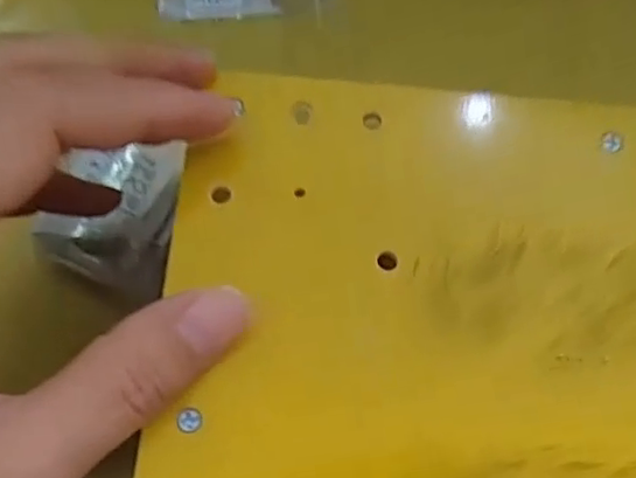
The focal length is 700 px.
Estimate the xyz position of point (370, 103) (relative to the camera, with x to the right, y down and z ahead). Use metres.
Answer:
(0.013, -0.033, 0.181)

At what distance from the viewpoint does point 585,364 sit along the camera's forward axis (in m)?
0.15

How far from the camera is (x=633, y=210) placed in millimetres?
169

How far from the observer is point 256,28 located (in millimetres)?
252

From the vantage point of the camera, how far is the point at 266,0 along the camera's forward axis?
256mm

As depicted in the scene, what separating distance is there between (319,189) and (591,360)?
0.243ft

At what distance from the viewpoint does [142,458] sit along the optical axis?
0.15 m

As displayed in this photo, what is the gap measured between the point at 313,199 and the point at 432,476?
70 mm

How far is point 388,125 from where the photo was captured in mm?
178

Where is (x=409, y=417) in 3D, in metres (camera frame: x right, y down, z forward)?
(0.020, 0.039, 0.151)

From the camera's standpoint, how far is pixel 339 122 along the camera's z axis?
17.9 centimetres

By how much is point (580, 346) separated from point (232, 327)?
0.254ft

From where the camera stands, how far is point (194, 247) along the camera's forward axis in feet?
0.54

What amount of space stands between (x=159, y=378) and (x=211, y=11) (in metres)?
0.16

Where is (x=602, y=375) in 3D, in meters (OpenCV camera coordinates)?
(0.063, 0.031, 0.154)

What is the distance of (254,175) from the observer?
17.2 centimetres
